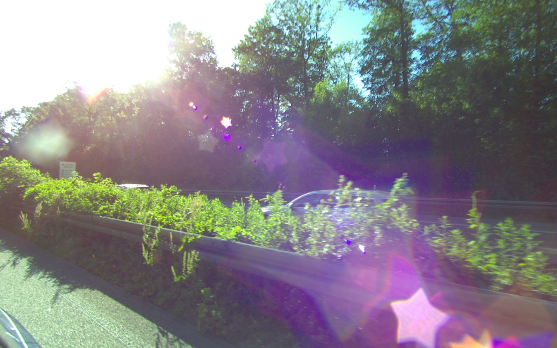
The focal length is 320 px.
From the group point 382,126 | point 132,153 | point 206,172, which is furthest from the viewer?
point 132,153

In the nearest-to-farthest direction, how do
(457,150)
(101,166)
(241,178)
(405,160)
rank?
(457,150) < (405,160) < (241,178) < (101,166)

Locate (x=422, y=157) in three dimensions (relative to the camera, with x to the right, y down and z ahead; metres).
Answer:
(7.91, -0.89, 17.81)

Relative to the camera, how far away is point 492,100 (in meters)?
15.8

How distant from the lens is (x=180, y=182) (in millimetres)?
33848

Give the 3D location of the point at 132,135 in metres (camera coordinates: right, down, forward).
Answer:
(-19.94, -5.13, 42.38)

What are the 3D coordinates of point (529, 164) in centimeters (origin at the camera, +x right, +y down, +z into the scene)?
(1161, -42, 1513)

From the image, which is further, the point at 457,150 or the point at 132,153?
the point at 132,153

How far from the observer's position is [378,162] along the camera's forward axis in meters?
19.7

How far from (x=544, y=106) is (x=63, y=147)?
284 ft

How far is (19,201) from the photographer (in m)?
9.96

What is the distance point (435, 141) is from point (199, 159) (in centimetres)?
2335

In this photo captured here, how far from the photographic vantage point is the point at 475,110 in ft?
53.6

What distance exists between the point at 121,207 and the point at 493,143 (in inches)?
750

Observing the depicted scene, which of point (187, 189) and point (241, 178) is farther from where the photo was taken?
point (187, 189)

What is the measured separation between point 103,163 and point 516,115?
47133 mm

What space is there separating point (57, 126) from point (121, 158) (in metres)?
43.9

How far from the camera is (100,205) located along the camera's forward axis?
638 centimetres

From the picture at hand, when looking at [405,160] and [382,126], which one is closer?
[405,160]

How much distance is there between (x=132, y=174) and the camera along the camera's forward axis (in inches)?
1578

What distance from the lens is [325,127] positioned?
20609mm

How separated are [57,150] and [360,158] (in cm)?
7651

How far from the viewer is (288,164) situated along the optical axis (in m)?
24.4
